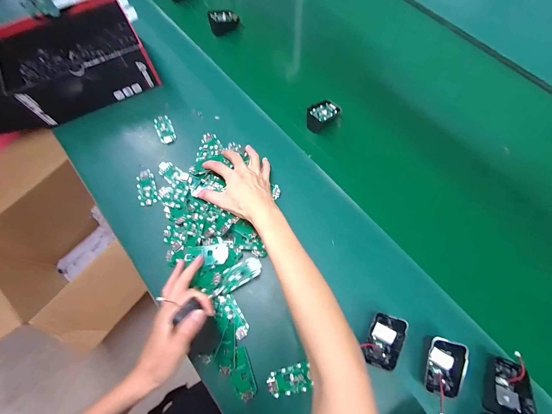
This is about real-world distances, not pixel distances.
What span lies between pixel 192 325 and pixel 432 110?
0.823 m

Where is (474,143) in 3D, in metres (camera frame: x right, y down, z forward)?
(0.517, -0.165, 0.683)

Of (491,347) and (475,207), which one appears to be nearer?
(491,347)

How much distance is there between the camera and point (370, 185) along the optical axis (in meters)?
0.877

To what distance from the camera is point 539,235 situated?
1.775 ft

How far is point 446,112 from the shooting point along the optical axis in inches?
28.64

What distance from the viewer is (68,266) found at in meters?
1.109

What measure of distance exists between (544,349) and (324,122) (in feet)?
1.916

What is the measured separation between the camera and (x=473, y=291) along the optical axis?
2.066ft

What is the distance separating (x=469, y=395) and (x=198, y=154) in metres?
0.549

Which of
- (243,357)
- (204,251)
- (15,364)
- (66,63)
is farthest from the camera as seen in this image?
(15,364)

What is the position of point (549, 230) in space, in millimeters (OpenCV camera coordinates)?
(552, 47, 527)

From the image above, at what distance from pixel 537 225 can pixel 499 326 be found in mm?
228

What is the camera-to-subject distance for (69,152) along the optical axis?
1.688 feet

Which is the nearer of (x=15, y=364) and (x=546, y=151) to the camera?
(x=546, y=151)

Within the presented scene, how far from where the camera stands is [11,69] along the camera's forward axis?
524 mm

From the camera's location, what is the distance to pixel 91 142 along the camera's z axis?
0.515m

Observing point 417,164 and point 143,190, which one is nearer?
point 143,190

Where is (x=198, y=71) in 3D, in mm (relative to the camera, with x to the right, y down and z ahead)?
(-166, -291, 563)

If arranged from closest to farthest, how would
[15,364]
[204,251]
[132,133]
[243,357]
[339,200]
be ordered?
[243,357] → [204,251] → [339,200] → [132,133] → [15,364]

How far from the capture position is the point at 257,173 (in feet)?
1.400

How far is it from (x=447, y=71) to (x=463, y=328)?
2.178 ft

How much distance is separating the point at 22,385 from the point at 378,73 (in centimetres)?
175.8
